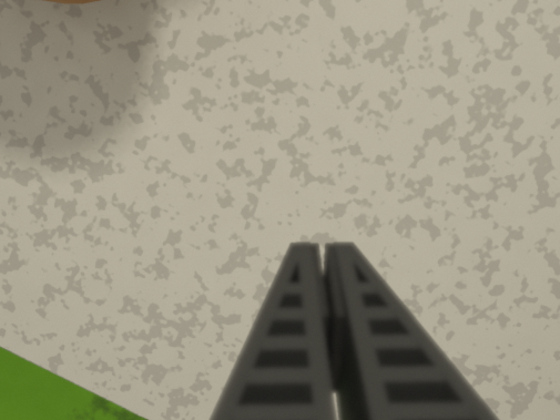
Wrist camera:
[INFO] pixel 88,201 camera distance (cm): 30.4
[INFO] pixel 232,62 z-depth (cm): 28.3
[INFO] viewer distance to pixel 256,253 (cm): 30.4
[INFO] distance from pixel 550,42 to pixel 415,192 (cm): 8.4
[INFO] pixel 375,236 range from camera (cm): 29.8
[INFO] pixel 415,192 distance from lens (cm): 29.1
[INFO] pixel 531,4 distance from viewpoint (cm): 26.9
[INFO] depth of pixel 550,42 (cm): 27.2
